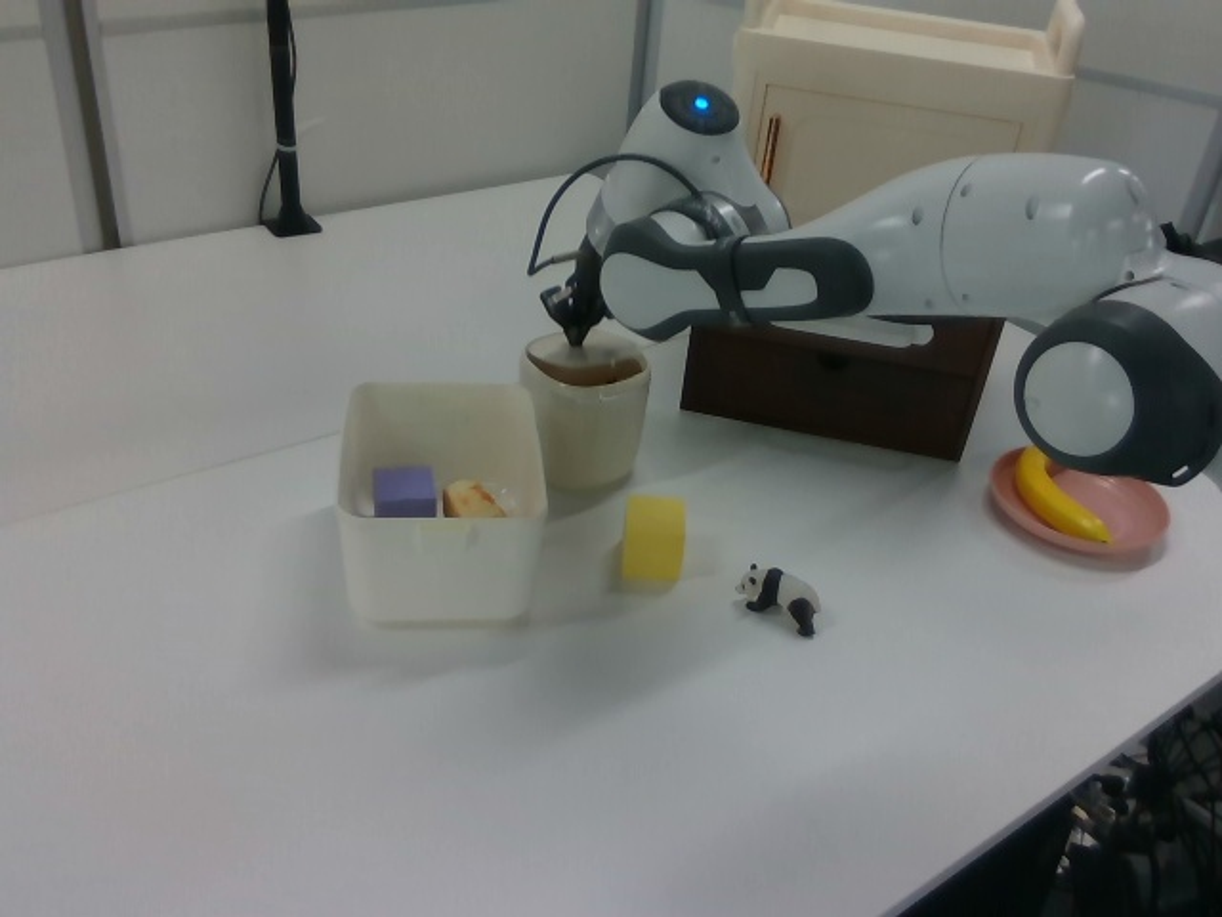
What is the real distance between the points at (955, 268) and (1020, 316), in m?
0.055
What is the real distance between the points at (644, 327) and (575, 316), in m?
0.273
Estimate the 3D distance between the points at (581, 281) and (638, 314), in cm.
21.3
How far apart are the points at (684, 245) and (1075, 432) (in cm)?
35.0
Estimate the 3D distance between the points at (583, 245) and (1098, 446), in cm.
58.4
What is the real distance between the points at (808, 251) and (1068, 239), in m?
0.176
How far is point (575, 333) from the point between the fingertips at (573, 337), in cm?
2.2
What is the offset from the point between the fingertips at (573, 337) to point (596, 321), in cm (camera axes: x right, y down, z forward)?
2.5, -1.2, -3.8
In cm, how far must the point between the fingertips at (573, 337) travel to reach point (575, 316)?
5.5
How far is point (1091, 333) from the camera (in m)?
0.659
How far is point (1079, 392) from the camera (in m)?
0.656
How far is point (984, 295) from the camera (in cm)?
76.7
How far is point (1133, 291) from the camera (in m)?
0.701
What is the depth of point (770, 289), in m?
0.846
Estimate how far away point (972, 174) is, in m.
0.767
